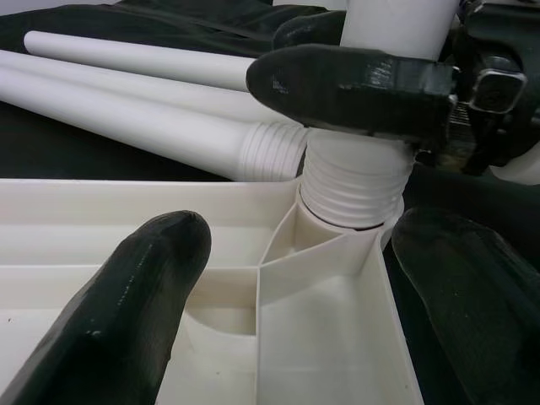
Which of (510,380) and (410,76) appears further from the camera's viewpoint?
(410,76)

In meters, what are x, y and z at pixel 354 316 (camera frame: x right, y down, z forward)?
(0.040, 0.055, 0.164)

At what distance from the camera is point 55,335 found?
0.056 m

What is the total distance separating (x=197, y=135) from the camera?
0.770 ft

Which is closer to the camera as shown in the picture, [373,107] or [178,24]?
[373,107]

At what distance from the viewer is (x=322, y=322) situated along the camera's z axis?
16.2 cm

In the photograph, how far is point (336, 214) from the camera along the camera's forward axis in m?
0.159

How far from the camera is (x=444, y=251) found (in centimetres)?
7.8

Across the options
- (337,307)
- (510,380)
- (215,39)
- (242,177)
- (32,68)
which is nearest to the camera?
(510,380)

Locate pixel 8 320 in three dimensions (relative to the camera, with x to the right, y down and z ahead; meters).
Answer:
(-0.126, 0.057, 0.163)

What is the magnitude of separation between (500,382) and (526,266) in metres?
0.022

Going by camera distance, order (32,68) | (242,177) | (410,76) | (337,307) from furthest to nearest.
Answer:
(32,68)
(242,177)
(337,307)
(410,76)

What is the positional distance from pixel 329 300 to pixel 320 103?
108mm

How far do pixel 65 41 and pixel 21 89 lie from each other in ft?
0.358

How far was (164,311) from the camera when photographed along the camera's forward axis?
0.067 m

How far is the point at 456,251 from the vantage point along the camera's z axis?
0.244ft

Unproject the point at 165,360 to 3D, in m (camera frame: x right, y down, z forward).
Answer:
(-0.022, 0.034, 0.072)

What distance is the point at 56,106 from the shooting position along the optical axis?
278mm

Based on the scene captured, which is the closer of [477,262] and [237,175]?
[477,262]

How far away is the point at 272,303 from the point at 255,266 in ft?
0.065

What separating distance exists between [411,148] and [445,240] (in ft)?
0.190

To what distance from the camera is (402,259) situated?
0.097 meters

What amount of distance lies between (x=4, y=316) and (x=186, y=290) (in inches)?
5.45
